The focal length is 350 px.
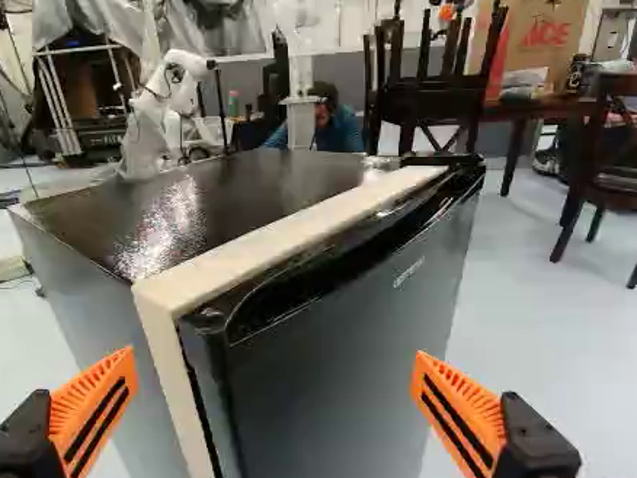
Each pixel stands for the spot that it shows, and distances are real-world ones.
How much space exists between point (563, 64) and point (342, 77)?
7.439 ft

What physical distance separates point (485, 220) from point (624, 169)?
2.882 ft

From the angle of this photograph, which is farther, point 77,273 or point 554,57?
point 554,57

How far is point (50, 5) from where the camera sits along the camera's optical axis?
12.975 ft

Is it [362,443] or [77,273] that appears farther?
[362,443]

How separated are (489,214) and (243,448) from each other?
113.50 inches

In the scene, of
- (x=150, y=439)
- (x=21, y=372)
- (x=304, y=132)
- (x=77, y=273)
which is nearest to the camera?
(x=77, y=273)

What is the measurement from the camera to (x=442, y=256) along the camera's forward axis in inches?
17.63

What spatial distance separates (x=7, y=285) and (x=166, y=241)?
2322 millimetres

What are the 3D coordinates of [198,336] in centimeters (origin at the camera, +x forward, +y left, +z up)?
(17.9, 6.6, -5.4)

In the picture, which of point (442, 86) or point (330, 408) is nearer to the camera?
point (330, 408)

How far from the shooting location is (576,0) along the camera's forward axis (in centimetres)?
230.3

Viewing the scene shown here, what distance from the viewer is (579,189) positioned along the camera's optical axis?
1997mm

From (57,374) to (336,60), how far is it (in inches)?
157.52

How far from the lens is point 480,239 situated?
7.703 ft

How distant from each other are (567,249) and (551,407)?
4.527 ft

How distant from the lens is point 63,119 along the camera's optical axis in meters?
4.792

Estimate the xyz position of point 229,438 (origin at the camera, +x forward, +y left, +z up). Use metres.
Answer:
(0.206, 0.057, -0.130)

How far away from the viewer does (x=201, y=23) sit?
12.617ft

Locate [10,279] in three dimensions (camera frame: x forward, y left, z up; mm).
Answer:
(1895, 1875, -241)

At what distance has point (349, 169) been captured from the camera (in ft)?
1.682

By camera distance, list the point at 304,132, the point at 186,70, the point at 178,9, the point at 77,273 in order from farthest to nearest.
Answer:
the point at 178,9 → the point at 186,70 → the point at 304,132 → the point at 77,273

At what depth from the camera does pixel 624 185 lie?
181.6 cm
